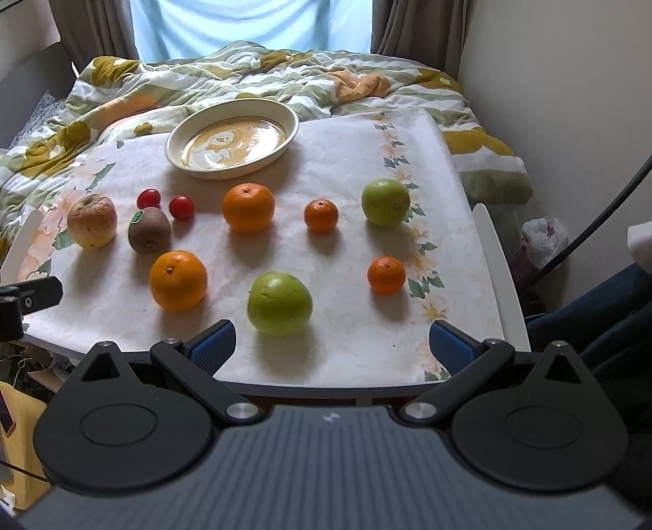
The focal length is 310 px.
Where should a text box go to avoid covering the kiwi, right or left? Right
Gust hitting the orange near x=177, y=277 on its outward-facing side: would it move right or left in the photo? Right
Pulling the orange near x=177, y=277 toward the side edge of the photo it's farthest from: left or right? Right
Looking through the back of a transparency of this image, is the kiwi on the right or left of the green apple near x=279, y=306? Right
